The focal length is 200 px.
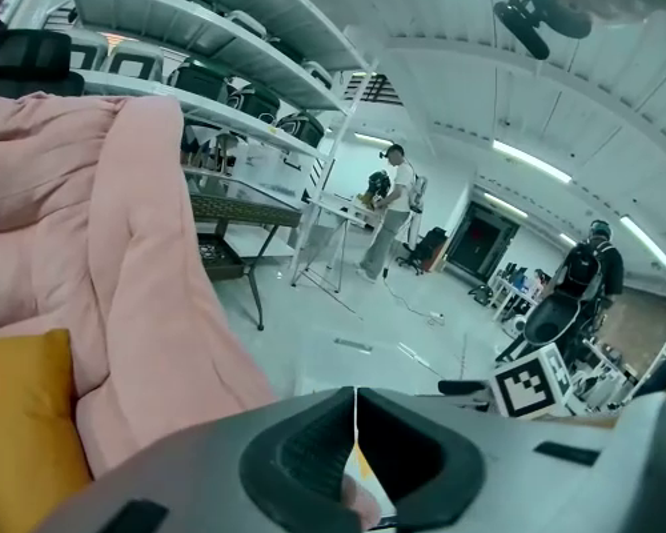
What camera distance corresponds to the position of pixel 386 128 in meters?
4.393

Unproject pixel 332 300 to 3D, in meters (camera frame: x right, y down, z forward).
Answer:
(-0.008, 0.281, 1.647)

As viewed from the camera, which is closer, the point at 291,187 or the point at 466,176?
the point at 291,187

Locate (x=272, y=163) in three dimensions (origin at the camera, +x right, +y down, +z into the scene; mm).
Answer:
(-481, -813, 1499)

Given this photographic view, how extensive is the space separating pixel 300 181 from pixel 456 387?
5.782ft

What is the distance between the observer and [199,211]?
0.520 meters

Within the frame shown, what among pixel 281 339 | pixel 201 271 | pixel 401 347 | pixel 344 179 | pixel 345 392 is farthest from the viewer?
pixel 344 179

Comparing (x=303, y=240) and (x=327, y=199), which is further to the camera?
(x=327, y=199)

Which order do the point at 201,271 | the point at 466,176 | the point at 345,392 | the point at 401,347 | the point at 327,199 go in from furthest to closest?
the point at 466,176, the point at 327,199, the point at 401,347, the point at 201,271, the point at 345,392

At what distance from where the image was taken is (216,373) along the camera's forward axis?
0.548 ft

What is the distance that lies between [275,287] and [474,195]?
5164 millimetres

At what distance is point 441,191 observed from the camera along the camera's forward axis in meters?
4.238

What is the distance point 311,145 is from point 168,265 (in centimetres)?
155.4

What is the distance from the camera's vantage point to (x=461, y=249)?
435.9 centimetres

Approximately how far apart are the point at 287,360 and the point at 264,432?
978mm

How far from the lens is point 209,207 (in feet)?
1.770

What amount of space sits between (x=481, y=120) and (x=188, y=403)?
4140mm

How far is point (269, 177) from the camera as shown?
1545 mm

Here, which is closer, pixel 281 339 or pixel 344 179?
pixel 281 339

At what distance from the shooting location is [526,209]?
3446mm

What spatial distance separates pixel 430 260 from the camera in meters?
4.078

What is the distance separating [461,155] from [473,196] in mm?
1110

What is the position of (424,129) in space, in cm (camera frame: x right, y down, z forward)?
(168.9, -270.2, 331.8)
